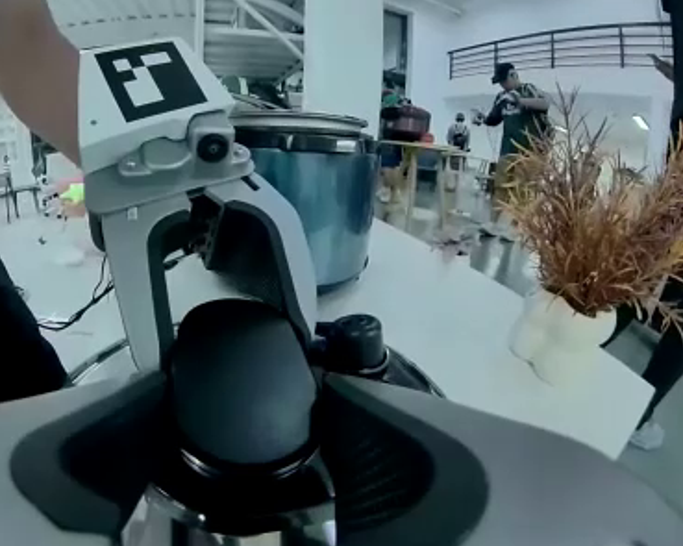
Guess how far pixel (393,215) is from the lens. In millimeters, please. I'd say 1950 mm.
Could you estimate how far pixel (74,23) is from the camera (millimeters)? It's about 1809 mm away.
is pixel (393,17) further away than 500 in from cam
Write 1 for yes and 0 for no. 0
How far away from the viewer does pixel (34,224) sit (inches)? 78.6 in from the camera.
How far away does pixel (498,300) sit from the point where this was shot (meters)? That's 0.428 m.
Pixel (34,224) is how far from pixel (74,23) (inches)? They're about 121.9 in apart.
